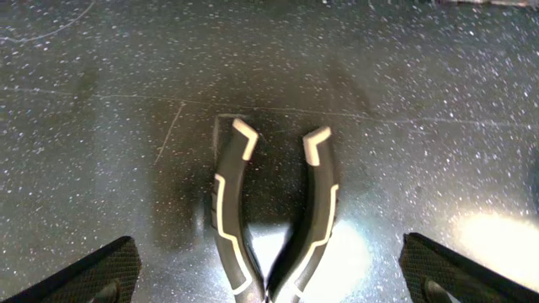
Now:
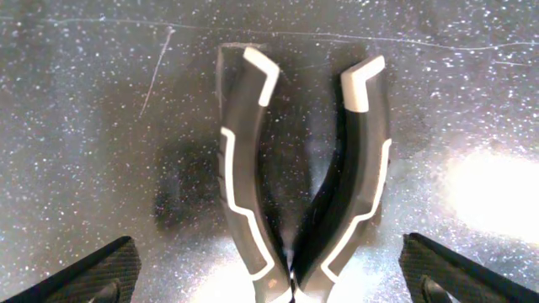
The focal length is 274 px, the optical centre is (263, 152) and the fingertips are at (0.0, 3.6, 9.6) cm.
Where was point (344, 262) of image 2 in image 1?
[306, 280]
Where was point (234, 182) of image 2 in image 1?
[223, 214]
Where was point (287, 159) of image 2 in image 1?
[264, 198]
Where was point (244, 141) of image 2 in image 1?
[231, 184]
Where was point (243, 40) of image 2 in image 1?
[234, 112]
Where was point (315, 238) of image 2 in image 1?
[285, 261]
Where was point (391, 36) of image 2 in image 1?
[338, 112]
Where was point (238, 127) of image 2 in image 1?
[227, 174]
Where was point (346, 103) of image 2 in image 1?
[306, 158]
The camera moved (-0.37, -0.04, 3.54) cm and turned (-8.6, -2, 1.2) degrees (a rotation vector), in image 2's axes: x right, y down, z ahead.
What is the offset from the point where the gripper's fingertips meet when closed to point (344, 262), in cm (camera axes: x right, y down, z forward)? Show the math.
Same point in image 1: (306, 280)
Lens distortion: small
Corrected for the turn = (306, 280) rotated by (8.6, 2, -1.2) degrees = (315, 232)
Disparity in y = 232 − 262 = -30 px
Pixels from centre = 232 − 152 = 80 px
Depth = (focal length × move down − pixels from centre × move ahead) / disparity = (274 × (-0.04) − 80 × 3.54) / (-30) = (-10.96 − 283.2) / (-30) = -294.16 / (-30) = 9.8 cm
Right of the camera = (x − centre x) × depth / focal length = (344 − 263) × 9.8 / 274 = 2.9 cm
Down from the camera = (y − centre y) × depth / focal length = (262 − 152) × 9.8 / 274 = 3.9 cm
Offset = (right, down, depth) − fingertips = (2.9, 3.9, 9.8) − (0.0, 3.6, 9.6) = (2.9, 0.3, 0.2) cm
Between the fingers? maybe
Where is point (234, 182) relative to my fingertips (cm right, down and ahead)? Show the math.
Same point in image 1: (223, 214)
Lens distortion: small
Corrected for the turn = (223, 214) rotated by (8.6, 2, -1.2) degrees = (234, 172)
Disparity in y = 172 − 182 = -10 px
Pixels from centre = 172 − 152 = 20 px
Depth = (focal length × move down − pixels from centre × move ahead) / disparity = (274 × (-0.04) − 20 × 3.54) / (-10) = (-10.96 − 70.8) / (-10) = -81.76 / (-10) = 8.2 cm
Right of the camera = (x − centre x) × depth / focal length = (234 − 263) × 8.2 / 274 = -0.9 cm
Down from the camera = (y − centre y) × depth / focal length = (182 − 152) × 8.2 / 274 = 0.9 cm
Offset = (right, down, depth) − fingertips = (-0.9, 0.9, 8.2) − (0.0, 3.6, 9.6) = (-0.9, -2.7, -1.4) cm
Between the fingers? no
